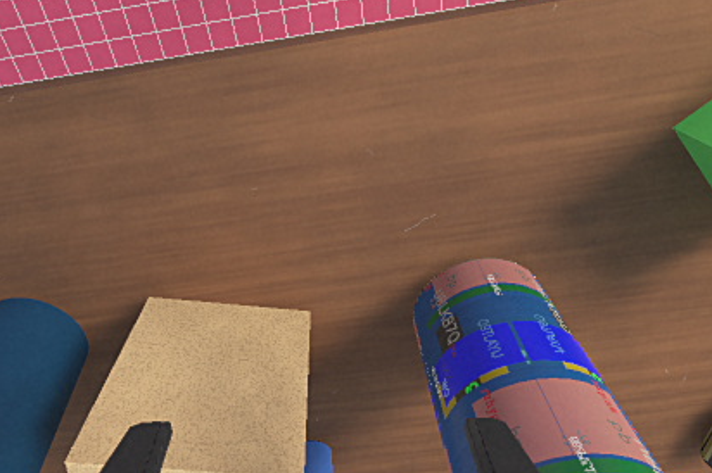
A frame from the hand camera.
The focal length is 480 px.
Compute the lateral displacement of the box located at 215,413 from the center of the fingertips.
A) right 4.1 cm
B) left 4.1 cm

B) left 4.1 cm

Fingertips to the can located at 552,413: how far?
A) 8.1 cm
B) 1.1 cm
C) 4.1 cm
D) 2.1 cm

A) 8.1 cm

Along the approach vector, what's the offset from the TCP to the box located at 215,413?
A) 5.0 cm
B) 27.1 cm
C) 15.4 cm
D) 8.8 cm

A) 5.0 cm

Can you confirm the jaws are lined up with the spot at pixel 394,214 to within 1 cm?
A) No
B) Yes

A) No

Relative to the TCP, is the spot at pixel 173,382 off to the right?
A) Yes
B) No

B) No

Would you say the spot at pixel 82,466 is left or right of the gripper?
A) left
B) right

A) left

